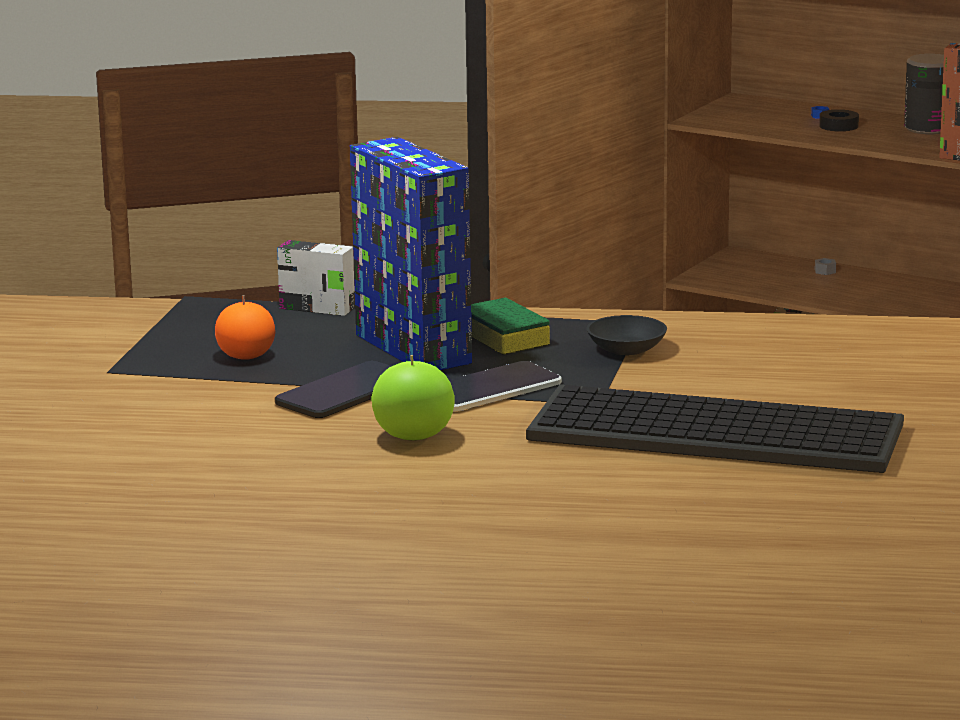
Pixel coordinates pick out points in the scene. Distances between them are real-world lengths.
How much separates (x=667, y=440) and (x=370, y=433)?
303 millimetres

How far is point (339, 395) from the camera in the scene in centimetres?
278.2

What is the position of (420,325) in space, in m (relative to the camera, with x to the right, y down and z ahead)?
(-0.063, -0.037, 2.847)

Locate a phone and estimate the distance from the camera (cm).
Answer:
[334,391], 279.4 cm

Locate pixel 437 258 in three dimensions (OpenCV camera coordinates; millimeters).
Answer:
(-45, -107, 2828)

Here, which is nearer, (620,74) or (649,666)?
(649,666)

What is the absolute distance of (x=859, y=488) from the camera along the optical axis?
2.551 m

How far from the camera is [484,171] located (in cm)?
504.9

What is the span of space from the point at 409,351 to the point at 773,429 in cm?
43.9

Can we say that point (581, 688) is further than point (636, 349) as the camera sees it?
No

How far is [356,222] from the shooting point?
2928 mm

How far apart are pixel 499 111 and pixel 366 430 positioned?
4.002 ft

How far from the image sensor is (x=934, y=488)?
254.8 cm

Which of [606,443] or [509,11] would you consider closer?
[606,443]

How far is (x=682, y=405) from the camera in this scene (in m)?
2.715

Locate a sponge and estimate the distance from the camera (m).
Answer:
[508, 326], 2.914 m

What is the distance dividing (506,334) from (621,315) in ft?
0.453

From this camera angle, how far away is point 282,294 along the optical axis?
3.065 m

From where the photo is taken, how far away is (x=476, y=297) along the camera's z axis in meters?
5.137
